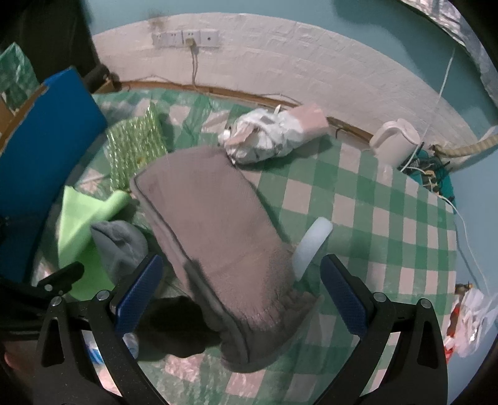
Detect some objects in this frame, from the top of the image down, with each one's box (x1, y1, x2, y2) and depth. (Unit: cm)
- green mesh scrubber: [106, 103, 167, 191]; 19.4 cm
- crumpled white plastic package: [218, 104, 329, 164]; 17.2 cm
- white plastic jug: [369, 118, 420, 168]; 48.3 cm
- dark gray cloth: [130, 146, 317, 372]; 13.4 cm
- white plastic strip: [292, 217, 333, 280]; 17.8 cm
- dark gray cloth: [91, 221, 148, 285]; 12.8 cm

